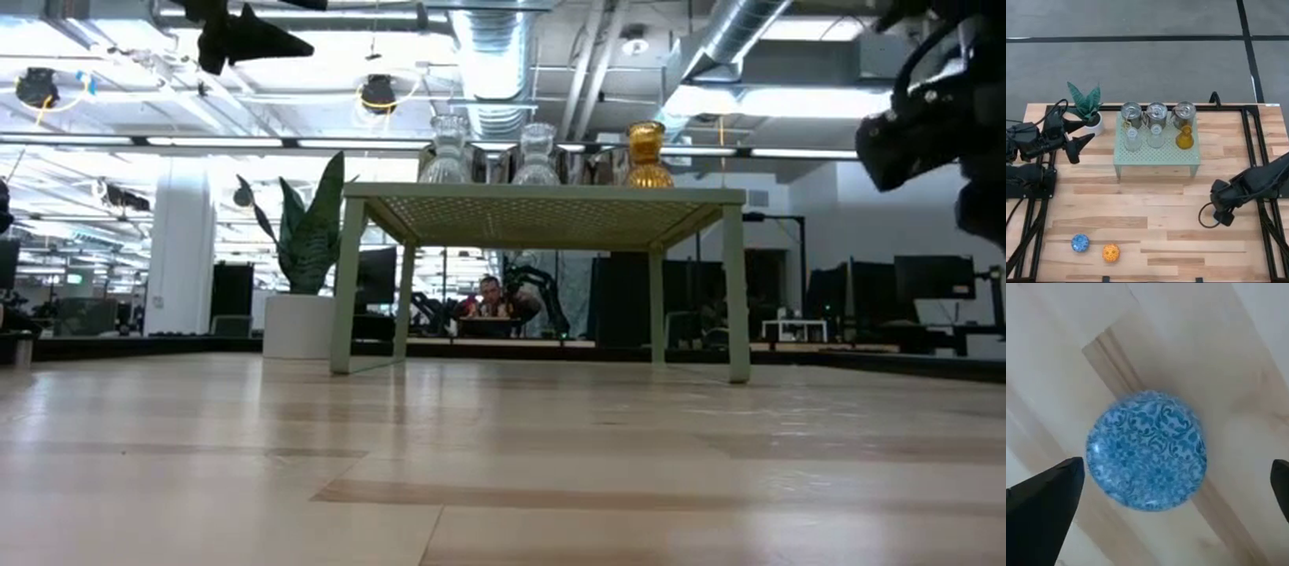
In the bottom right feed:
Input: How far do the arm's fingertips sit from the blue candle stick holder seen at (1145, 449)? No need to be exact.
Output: 2 cm
